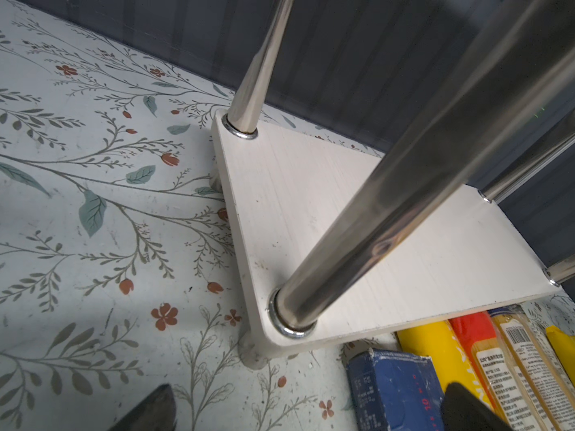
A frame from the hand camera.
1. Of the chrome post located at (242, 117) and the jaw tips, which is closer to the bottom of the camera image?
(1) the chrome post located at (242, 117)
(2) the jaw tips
(2) the jaw tips
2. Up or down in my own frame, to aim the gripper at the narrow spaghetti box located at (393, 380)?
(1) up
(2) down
(2) down
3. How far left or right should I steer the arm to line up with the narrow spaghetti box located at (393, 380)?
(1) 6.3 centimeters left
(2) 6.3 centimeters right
(2) 6.3 centimeters right
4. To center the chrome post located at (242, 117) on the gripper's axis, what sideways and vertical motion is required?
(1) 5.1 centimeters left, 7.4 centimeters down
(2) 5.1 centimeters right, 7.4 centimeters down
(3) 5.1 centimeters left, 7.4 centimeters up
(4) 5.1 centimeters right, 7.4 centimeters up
(3) 5.1 centimeters left, 7.4 centimeters up
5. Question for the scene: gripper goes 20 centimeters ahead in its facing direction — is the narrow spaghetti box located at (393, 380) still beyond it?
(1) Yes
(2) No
(2) No
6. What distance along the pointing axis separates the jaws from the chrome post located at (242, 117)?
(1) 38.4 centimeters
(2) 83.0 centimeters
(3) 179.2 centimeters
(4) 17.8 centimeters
(4) 17.8 centimeters
